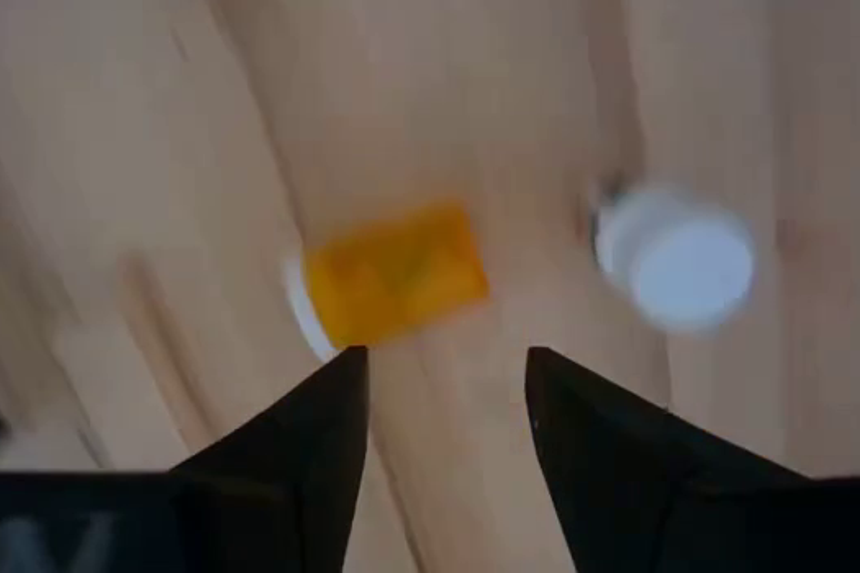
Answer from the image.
Input: To slide the white bottle at 678,262 to the nearest side edge of the photo, which way should it move, right or left?
Output: Right.
Input: As the camera sees it, are both 'the gripper isn't left of the white bottle at 678,262' and 'the white bottle at 678,262 isn't right of the gripper' true?
Output: No.
